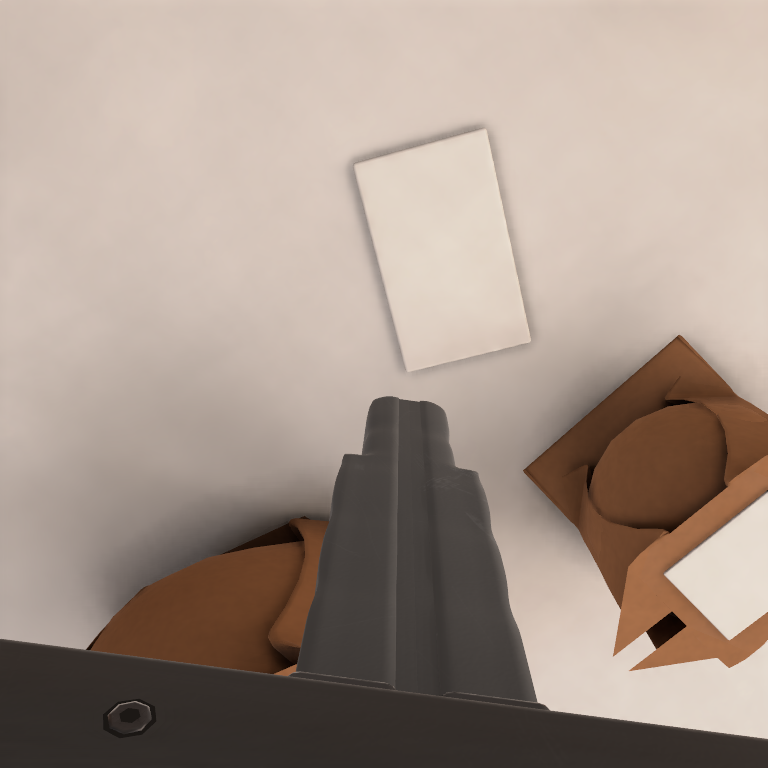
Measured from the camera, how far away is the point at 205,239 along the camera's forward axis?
1.433 ft

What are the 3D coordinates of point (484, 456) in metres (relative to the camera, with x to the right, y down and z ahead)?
(0.065, 0.047, 0.468)

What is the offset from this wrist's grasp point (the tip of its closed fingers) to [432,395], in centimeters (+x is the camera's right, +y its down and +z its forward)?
(2.5, -0.8, 25.1)

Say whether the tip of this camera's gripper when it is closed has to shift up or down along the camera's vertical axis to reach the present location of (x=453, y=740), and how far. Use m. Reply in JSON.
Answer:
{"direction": "down", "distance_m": 0.019}

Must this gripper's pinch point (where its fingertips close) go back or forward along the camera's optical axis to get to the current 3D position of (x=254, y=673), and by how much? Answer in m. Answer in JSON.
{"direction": "back", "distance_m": 0.132}

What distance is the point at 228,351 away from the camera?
45.4cm

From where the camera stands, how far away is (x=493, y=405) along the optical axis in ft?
1.507

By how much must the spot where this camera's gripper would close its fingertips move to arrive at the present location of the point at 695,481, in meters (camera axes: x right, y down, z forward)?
(0.148, 0.033, 0.148)

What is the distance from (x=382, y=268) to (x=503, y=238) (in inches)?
2.92

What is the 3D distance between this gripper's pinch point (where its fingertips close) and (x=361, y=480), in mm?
61

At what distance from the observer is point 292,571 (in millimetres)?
399

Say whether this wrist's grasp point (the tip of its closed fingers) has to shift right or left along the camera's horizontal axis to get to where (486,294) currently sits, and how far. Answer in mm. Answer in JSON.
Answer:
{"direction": "right", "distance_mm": 57}

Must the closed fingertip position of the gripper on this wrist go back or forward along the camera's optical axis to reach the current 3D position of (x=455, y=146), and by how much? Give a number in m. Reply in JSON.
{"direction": "forward", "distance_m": 0.207}

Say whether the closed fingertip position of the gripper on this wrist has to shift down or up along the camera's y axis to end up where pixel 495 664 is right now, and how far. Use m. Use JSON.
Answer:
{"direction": "down", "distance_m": 0.023}

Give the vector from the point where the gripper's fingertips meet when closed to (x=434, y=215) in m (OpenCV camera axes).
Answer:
(0.024, -0.115, 0.218)

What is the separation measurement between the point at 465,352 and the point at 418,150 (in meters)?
0.123

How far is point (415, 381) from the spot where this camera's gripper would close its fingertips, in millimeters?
250

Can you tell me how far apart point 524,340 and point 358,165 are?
0.475 feet

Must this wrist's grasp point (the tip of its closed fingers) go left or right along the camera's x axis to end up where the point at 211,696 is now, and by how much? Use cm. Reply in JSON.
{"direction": "left", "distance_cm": 2.3}

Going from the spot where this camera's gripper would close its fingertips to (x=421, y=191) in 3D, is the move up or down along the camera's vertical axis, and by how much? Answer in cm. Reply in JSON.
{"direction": "up", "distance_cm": 12.8}
